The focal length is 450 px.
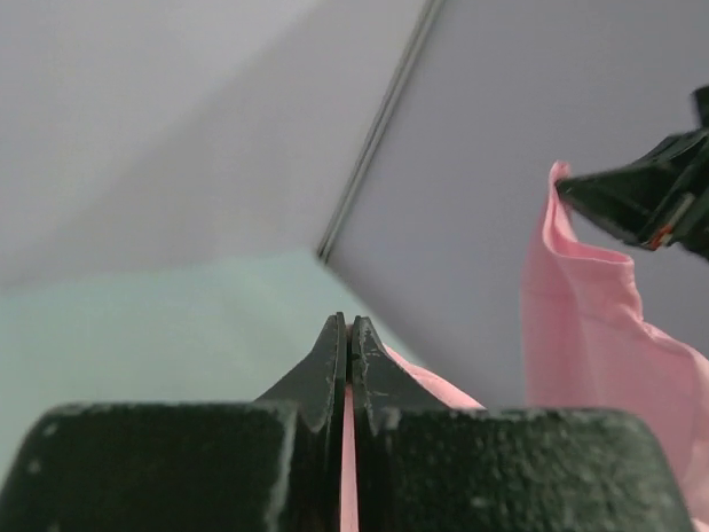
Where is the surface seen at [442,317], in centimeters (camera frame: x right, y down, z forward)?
(20.6, 11.9, 104.4)

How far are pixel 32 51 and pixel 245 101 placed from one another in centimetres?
32.6

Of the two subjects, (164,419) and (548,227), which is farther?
(548,227)

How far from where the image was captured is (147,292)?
2.754 ft

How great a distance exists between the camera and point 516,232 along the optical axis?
0.914m

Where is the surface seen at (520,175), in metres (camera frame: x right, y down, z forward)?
(0.333, -0.180, 0.897)

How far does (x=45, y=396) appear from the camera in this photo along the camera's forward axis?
1.983 feet

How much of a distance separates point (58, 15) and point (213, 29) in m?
0.210

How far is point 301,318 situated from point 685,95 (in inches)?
31.16

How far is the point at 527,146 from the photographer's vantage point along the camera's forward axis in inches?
34.70

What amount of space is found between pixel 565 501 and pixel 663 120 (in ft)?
2.974

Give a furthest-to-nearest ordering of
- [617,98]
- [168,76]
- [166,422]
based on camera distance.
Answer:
[617,98], [168,76], [166,422]

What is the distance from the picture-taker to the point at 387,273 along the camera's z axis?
3.729 ft

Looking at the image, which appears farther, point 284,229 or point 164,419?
point 284,229

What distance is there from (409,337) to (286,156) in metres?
0.520

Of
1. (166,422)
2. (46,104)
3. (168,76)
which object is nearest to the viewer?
(166,422)

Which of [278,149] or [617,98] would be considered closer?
[617,98]

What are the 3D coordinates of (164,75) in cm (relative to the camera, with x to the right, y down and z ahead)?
(-29.2, -29.2, 68.5)

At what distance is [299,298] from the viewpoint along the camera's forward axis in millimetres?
1015

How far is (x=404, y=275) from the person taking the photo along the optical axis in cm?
110.2

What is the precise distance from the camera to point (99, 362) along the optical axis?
680mm

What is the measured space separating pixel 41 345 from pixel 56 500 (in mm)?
785

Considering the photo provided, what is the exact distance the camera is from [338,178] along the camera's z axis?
1.126m
